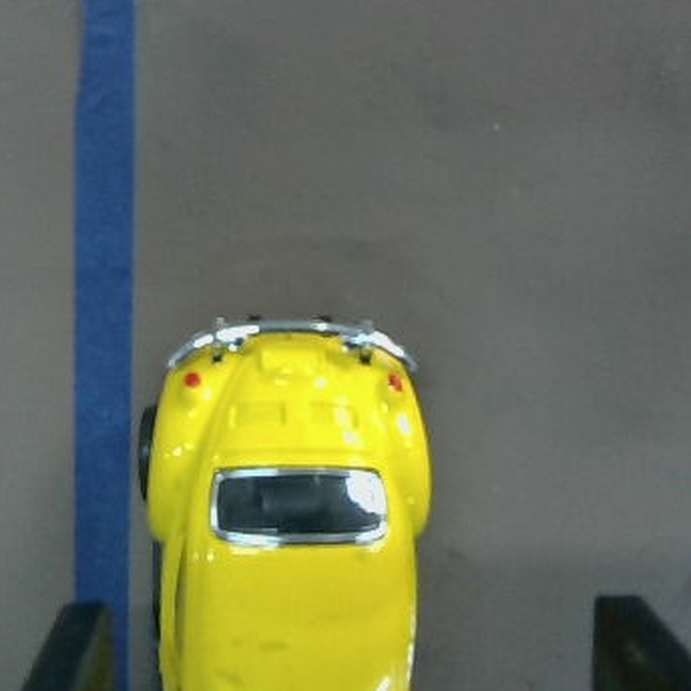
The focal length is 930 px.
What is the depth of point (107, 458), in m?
0.170
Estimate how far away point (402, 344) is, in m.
0.169
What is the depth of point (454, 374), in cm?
17.1
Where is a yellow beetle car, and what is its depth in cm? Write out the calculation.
Position in the image: (282, 446)
Endpoints: (161, 548), (414, 548)
Size in pixels = 414 − 161 = 253 px
Physical size ≈ 4.0 cm
Depth = focal length × physical size ÷ size in pixels = 930 × 4.0 ÷ 253 = 14.7 cm
